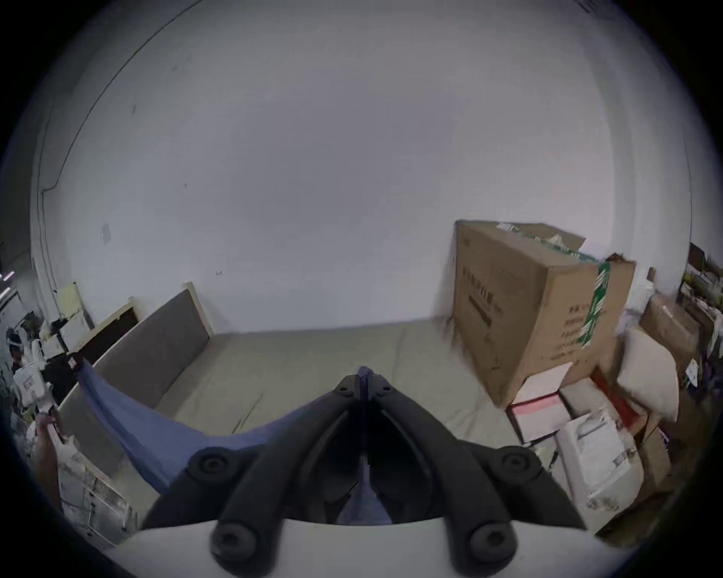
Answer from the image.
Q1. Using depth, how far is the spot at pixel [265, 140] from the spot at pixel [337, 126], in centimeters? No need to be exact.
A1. Roughly 34cm.

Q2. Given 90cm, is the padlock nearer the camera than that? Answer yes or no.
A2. I'd need a view that shows the padlock, and this one doesn't.

